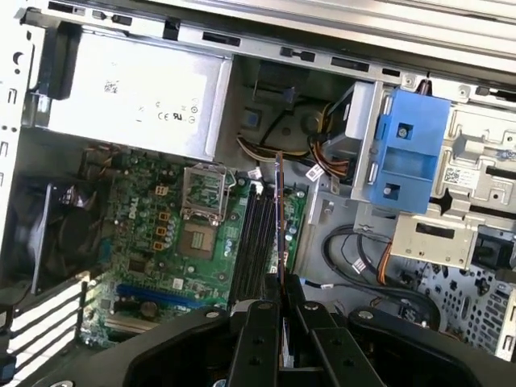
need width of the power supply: Approximately 3.0 inches.
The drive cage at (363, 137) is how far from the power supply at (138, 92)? Approximately 6.7 inches.
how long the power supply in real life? Approximately 4.5 inches.
